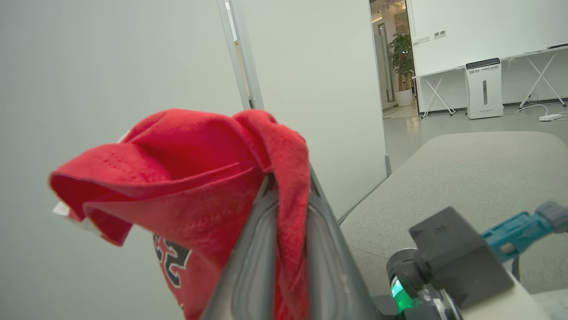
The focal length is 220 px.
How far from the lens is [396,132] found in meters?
3.00

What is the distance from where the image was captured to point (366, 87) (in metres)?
1.24

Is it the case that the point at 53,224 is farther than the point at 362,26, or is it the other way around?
the point at 362,26

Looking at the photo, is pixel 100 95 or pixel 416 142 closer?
pixel 100 95

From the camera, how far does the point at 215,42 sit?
2.150ft

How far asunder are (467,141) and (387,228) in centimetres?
72.5

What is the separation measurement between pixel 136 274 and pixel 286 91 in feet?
2.42

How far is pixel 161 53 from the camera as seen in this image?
0.55m

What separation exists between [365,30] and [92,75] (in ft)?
4.23

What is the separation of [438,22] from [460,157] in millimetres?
3182

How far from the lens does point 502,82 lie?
2.59 metres

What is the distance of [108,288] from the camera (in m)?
0.48

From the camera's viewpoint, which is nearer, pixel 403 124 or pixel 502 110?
pixel 502 110

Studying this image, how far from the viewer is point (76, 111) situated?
1.455ft

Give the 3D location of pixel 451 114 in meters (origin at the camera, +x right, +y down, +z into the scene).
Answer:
(2.513, -0.569, 3.173)

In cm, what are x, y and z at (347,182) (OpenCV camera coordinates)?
(32.9, 15.3, 112.7)

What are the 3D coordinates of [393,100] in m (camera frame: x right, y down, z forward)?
(2.402, -1.144, 4.707)

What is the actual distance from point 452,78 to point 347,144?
9.795ft

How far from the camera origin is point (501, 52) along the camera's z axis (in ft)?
8.21

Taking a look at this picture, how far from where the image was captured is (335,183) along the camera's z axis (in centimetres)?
106.6

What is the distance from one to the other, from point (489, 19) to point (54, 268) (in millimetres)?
4083

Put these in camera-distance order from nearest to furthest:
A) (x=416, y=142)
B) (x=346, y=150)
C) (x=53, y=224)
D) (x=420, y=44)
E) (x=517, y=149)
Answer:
(x=53, y=224) → (x=517, y=149) → (x=346, y=150) → (x=416, y=142) → (x=420, y=44)

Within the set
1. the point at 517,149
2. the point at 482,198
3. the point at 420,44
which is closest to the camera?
the point at 482,198
